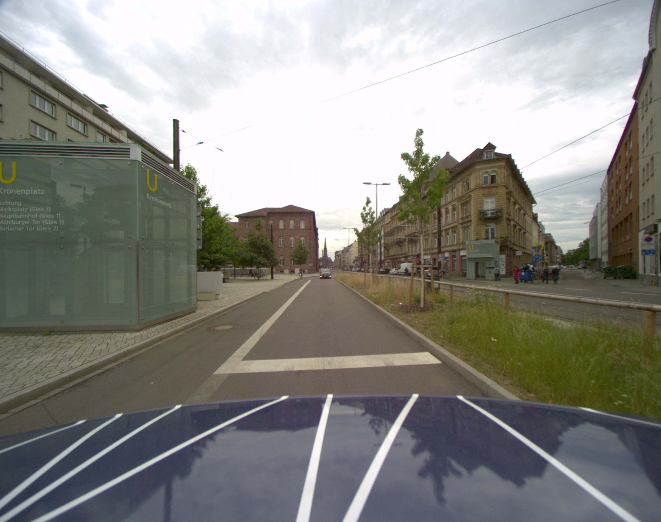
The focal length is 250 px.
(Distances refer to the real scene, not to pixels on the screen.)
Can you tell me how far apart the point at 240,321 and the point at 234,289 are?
1212 centimetres

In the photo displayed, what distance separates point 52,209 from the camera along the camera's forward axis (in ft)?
19.0

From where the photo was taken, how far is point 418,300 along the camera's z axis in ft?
30.5

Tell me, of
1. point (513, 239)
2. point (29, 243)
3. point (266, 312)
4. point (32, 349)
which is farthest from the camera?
point (513, 239)

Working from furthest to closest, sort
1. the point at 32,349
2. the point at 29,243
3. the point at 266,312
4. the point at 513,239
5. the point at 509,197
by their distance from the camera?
the point at 513,239, the point at 509,197, the point at 266,312, the point at 29,243, the point at 32,349

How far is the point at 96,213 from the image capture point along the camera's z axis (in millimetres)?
5816

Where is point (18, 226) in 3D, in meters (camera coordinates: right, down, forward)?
(-7.03, -0.76, 5.75)

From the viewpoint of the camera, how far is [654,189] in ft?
58.2

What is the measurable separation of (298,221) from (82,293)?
63.9m

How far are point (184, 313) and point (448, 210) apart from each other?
42.5 m

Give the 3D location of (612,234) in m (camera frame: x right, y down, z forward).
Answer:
(45.34, -4.25, 40.52)

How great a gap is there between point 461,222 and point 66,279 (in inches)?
1622

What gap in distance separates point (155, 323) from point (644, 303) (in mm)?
18315

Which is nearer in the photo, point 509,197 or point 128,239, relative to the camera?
point 128,239

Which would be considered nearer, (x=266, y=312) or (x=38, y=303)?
(x=38, y=303)

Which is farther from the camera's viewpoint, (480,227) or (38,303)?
(480,227)

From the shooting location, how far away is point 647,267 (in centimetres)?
2123

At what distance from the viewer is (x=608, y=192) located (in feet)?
140

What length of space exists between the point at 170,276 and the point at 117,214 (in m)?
2.05

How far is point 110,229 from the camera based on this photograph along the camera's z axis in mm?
5805

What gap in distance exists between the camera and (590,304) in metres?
10.4

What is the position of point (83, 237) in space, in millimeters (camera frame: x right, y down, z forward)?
(-5596, -534, 5764)

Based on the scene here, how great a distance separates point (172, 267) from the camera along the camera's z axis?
23.8 feet
